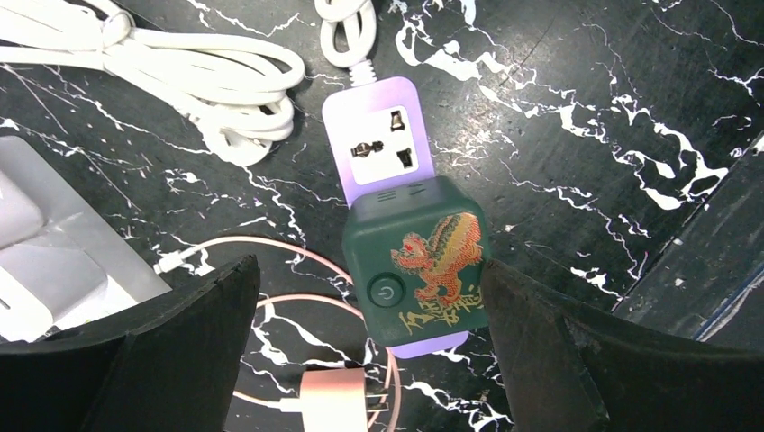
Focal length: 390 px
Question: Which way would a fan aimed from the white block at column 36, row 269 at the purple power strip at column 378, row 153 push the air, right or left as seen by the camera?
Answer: right

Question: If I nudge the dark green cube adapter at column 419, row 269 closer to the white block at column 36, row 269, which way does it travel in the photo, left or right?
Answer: left

